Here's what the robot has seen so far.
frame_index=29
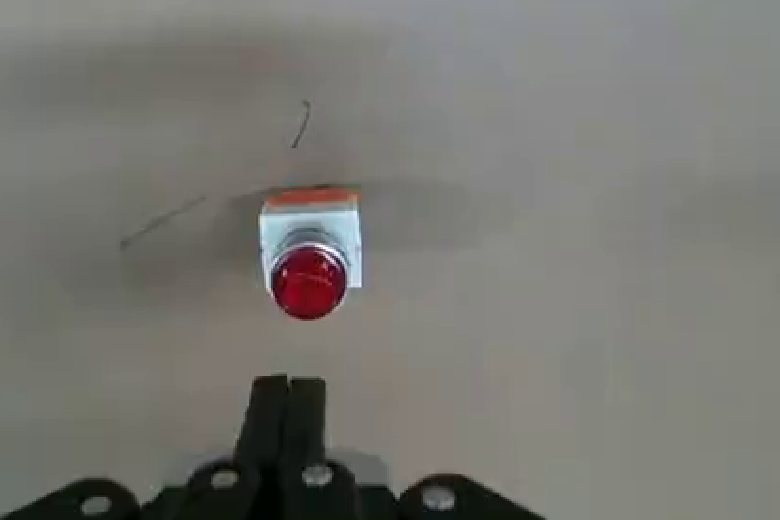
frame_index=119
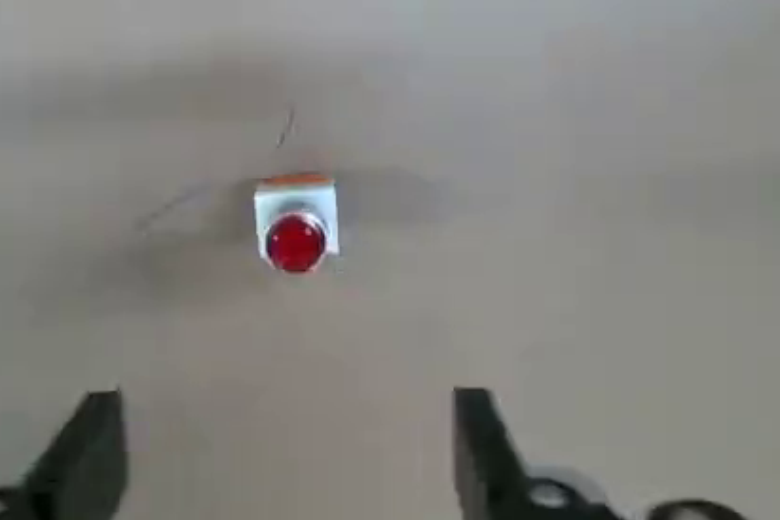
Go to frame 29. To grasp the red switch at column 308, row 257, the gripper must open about 2.5 centimeters.
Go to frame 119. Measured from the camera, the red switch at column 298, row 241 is 30.3 centimeters away.
